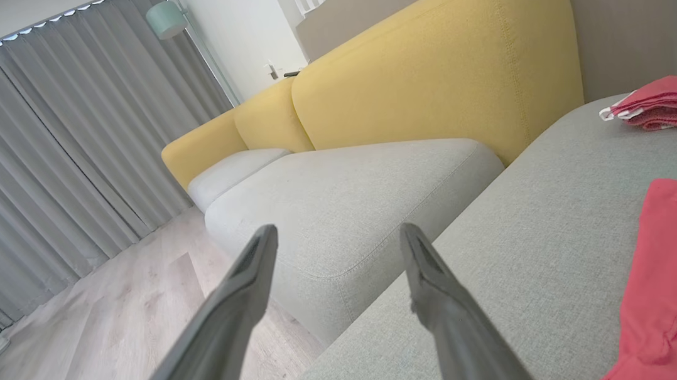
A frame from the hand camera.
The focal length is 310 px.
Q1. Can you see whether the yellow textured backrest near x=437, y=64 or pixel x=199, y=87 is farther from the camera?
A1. pixel x=199, y=87

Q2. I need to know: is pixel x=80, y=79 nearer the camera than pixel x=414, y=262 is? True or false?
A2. false

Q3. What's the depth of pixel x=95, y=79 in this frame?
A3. 279 centimeters

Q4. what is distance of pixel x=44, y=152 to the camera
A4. 263 centimeters

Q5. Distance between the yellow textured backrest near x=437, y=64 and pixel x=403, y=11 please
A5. 24 centimeters

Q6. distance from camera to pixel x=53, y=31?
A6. 261 centimeters

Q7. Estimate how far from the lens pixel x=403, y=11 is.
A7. 91 centimeters

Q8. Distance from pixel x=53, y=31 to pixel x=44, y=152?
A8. 106 centimeters

